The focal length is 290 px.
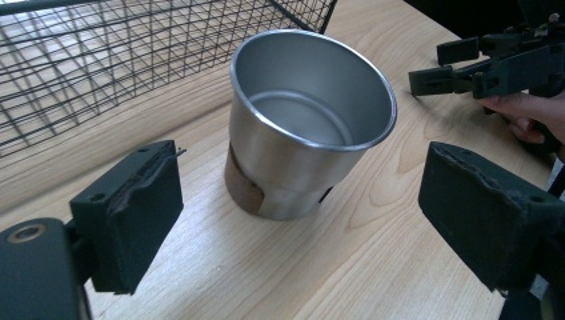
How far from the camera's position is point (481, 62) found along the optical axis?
24.7cm

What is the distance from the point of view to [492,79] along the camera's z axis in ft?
0.746

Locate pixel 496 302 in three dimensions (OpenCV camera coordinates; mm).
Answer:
(136, 90, 182)

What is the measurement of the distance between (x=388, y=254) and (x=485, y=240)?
12.1 cm

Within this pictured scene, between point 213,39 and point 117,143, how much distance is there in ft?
0.449

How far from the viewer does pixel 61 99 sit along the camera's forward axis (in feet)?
0.628

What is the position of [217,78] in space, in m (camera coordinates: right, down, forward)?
(-0.054, -0.068, 0.240)

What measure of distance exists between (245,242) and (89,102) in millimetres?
142

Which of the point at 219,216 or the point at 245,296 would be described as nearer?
the point at 245,296

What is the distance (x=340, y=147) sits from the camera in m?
0.110

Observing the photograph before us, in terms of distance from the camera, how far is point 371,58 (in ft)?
1.047

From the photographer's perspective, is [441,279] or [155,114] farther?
[155,114]

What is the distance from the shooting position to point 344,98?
170 millimetres

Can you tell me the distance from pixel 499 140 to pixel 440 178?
0.850 feet

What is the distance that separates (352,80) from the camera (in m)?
0.161

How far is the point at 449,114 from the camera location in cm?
29.1

